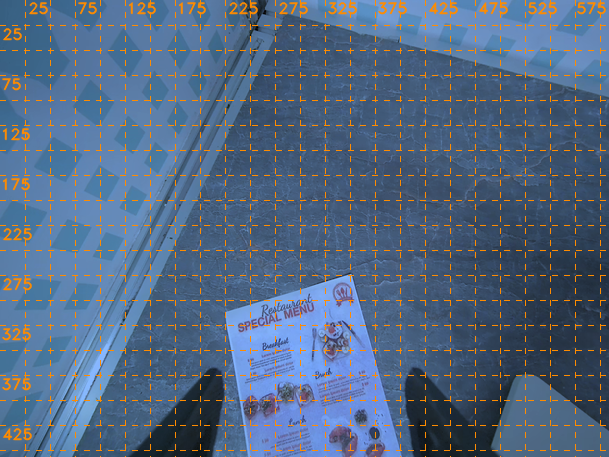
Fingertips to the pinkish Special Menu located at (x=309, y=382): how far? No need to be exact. 8 inches
